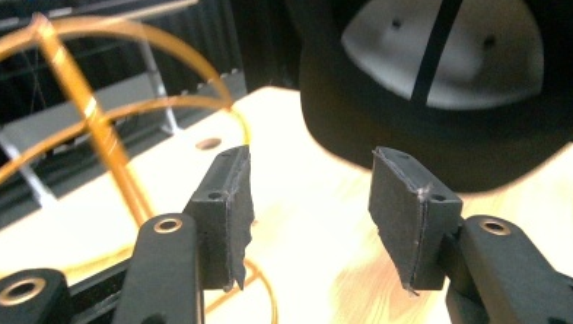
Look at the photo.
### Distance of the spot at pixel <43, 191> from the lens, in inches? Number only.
58.7

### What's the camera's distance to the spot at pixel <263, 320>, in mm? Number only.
281

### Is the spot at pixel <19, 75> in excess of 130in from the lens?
No.

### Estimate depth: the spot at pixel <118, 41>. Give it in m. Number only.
1.862

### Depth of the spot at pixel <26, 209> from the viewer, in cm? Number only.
147.5

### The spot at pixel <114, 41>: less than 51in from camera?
No.

